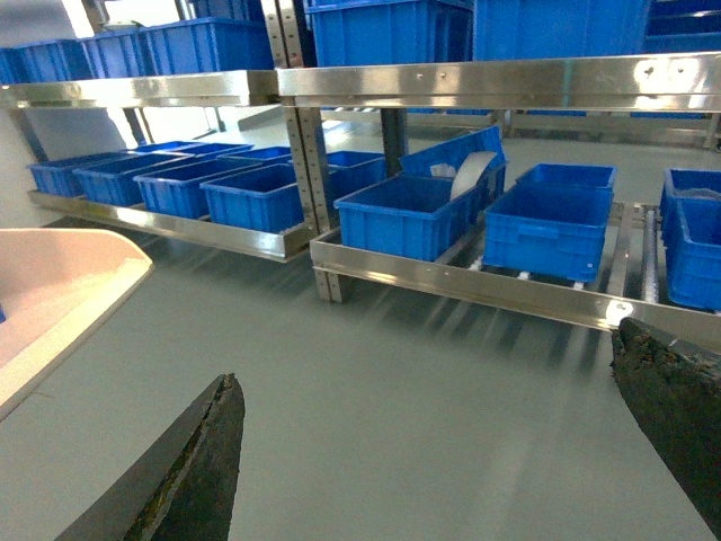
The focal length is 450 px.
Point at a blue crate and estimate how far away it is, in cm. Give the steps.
Position in the image: (544, 230)
Edge pixels: (486, 215), (604, 238)
Size in pixels = sqrt((604 - 486)**2 + (238 - 215)**2) = 120 px
Actual size ~ 31.9 cm
Distance from the camera = focal length * actual size / size in pixels = 450 * 31.9 / 120 = 119.6 cm
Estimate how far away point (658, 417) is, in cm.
8.7
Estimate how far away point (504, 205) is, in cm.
149.9
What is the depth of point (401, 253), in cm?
142.0
